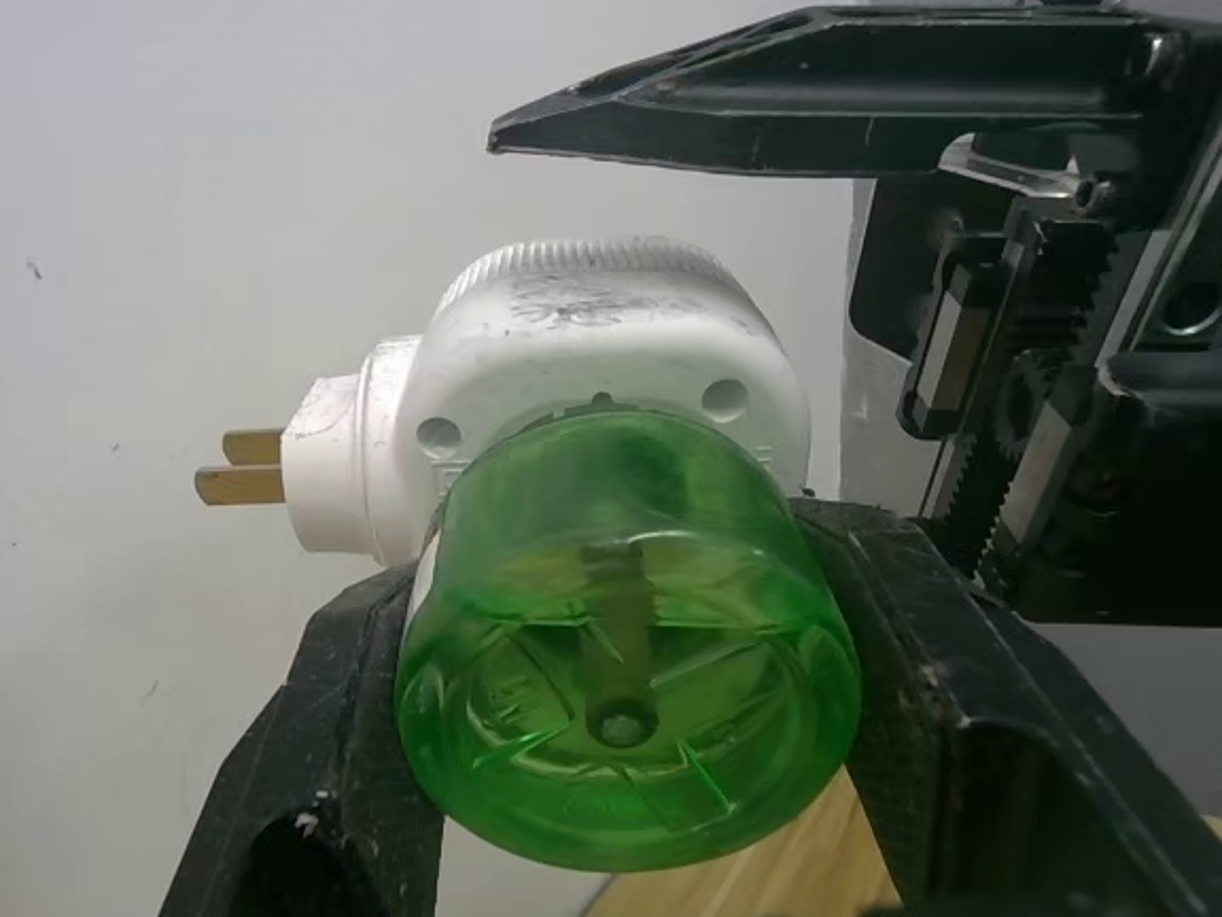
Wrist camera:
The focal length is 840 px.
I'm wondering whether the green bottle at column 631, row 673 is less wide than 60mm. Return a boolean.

true

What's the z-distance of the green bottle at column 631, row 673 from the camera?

0.074m

